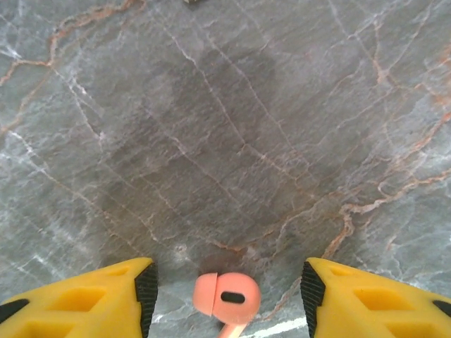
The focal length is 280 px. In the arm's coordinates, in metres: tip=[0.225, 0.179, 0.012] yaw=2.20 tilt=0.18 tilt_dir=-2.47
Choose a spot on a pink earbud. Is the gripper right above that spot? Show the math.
Pink earbud: pixel (229, 296)
Going straight down, the gripper lands at: (229, 270)
Gap right in the image ≈ 0.000 m
Gap up in the image ≈ -0.004 m
Image right, in the arm's axes = (cos(yaw), sin(yaw)) = (cos(2.20), sin(2.20)) = (-0.589, 0.808)
Image up, in the arm's axes = (-sin(yaw), cos(yaw)) = (-0.808, -0.589)
Move = gap right × image right + gap up × image up = 0.000 × (-0.589, 0.808) + (-0.004) × (-0.808, -0.589) = (0.003, 0.002) m
Target = tip + move = (0.225, 0.179) + (0.003, 0.002) = (0.228, 0.181) m
Distance to move = √(0.003² + 0.002²) = 0.004 m
Lined up (within 0.02 m)? 0.004 < 0.02, so yes
